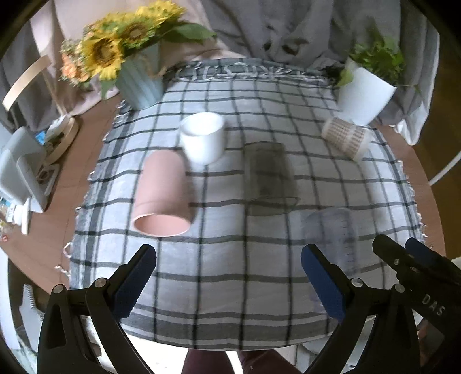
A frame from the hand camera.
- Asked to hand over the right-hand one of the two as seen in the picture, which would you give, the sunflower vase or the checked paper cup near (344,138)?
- the checked paper cup
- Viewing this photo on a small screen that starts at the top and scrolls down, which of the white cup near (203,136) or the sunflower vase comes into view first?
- the sunflower vase
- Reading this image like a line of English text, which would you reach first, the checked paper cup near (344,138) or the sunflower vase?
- the sunflower vase
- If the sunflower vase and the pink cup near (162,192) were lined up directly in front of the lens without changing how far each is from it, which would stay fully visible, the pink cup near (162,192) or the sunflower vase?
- the pink cup
